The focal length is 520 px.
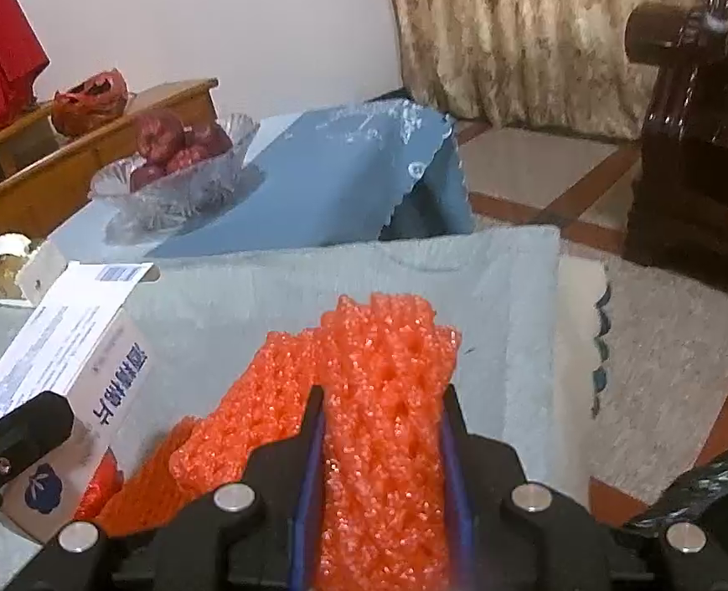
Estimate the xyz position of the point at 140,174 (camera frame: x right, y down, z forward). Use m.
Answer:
(-0.314, -0.166, 0.657)

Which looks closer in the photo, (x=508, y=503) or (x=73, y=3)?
(x=508, y=503)

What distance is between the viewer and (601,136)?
1.851 metres

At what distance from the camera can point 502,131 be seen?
6.870ft

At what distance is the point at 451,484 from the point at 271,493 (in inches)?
1.27

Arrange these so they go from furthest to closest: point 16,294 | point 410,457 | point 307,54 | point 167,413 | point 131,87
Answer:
point 307,54, point 131,87, point 16,294, point 167,413, point 410,457

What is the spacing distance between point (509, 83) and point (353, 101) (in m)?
0.728

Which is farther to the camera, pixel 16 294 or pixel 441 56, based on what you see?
pixel 441 56

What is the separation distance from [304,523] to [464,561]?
26mm

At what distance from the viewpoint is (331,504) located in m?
0.103

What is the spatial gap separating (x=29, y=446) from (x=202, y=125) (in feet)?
2.108

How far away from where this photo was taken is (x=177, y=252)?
60.6cm

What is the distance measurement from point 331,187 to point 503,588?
63.0cm

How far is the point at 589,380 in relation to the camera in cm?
35.0

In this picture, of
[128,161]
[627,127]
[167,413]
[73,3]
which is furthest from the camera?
[627,127]

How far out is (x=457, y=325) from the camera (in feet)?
1.148

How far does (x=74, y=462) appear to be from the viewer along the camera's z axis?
159 mm

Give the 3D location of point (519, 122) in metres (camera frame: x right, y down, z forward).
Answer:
(0.683, -0.759, 2.098)

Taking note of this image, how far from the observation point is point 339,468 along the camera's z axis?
0.108m

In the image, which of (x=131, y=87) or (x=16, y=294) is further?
(x=131, y=87)

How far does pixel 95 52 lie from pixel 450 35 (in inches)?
59.64

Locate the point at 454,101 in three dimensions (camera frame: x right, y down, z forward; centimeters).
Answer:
(42.5, -91.7, 228.5)

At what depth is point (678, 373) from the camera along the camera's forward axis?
856 mm
